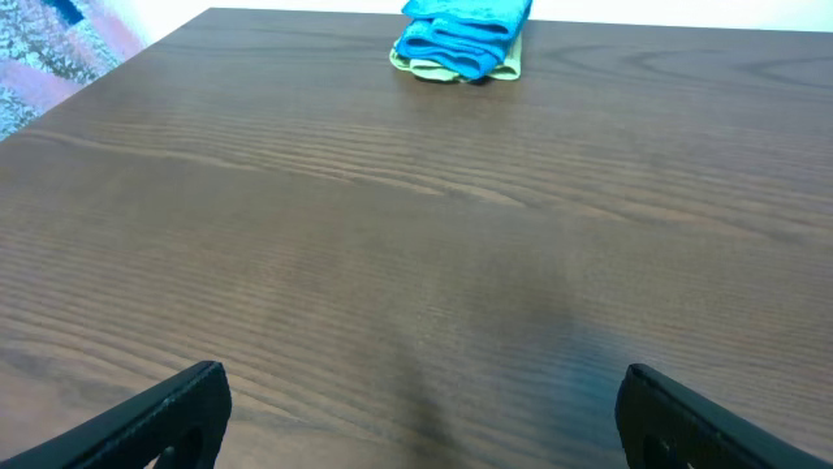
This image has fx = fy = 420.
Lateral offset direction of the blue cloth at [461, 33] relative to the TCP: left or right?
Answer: right
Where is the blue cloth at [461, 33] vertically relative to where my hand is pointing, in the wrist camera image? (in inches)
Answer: 2.7 inches up
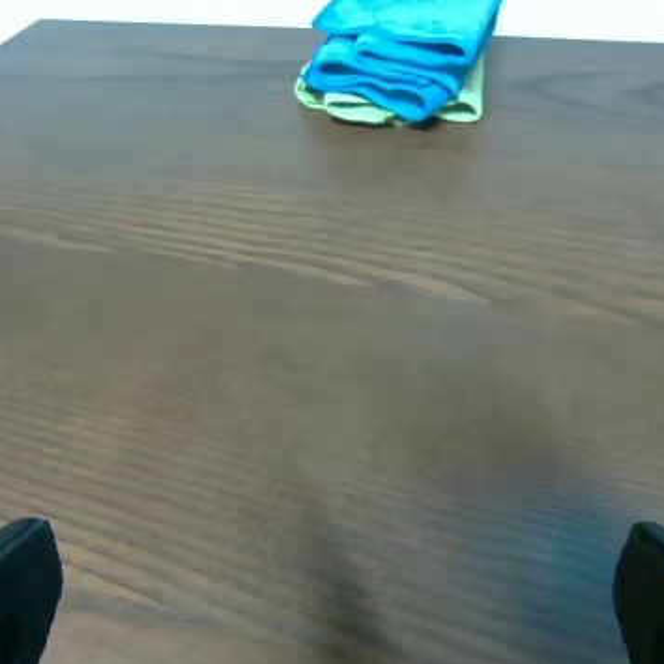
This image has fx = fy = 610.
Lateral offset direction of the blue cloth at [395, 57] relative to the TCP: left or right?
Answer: right
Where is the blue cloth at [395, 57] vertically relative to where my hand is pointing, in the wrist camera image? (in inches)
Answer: 2.5 inches up
